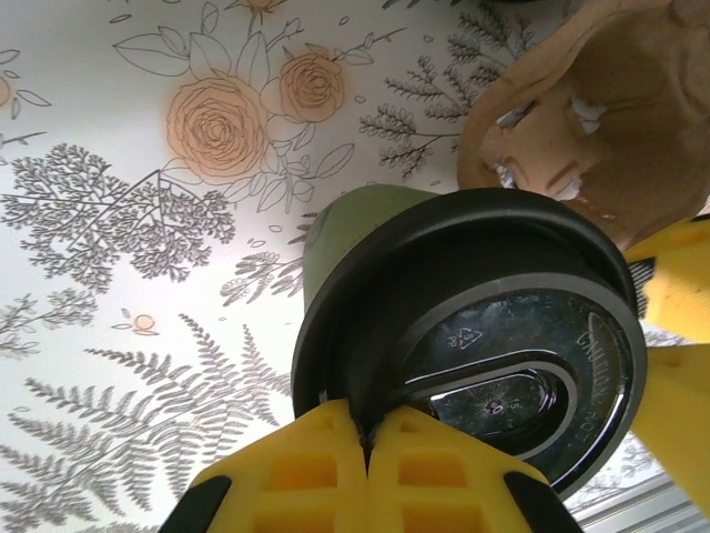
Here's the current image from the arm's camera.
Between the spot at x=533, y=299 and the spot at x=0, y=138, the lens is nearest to the spot at x=533, y=299.
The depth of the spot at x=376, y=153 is 0.190 m.
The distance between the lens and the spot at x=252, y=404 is 0.218 m.
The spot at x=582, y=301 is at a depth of 0.087 m.
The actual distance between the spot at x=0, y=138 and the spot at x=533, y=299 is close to 0.190 m.
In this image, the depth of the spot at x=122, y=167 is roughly 0.170 m.
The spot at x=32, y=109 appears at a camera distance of 0.157 m.
